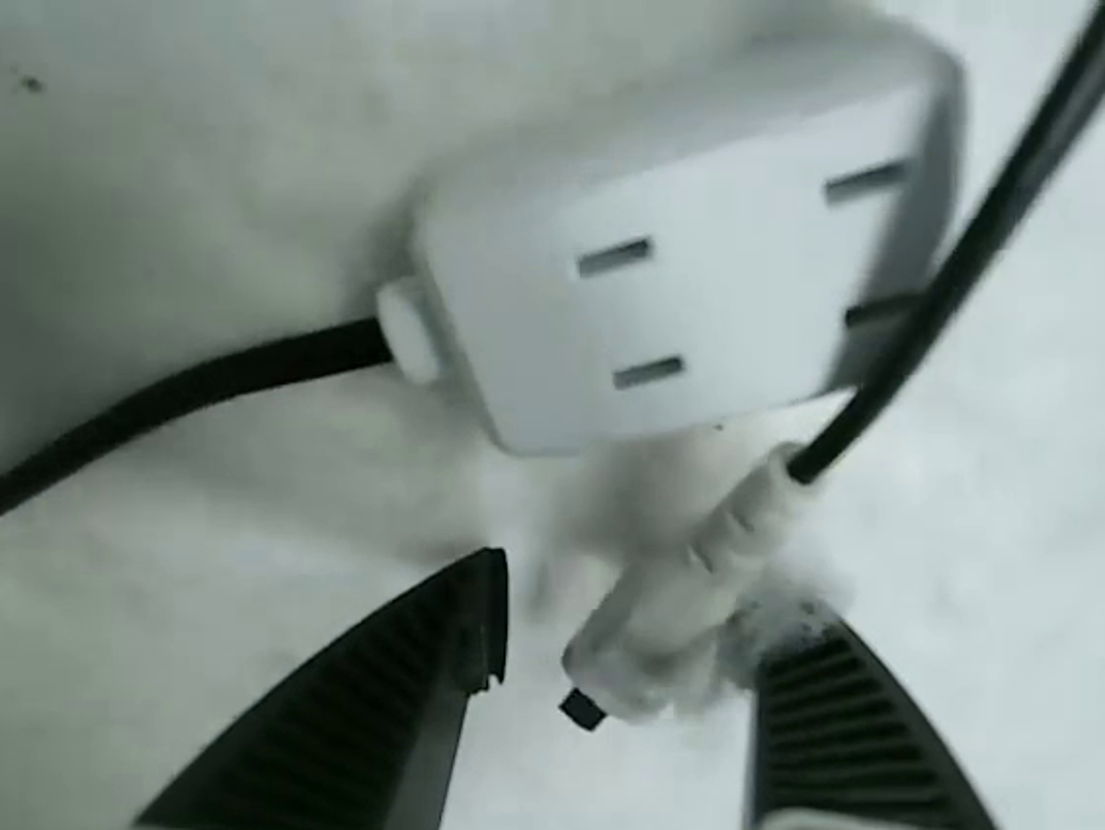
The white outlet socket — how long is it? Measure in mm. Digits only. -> 56
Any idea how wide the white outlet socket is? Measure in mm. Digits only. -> 32
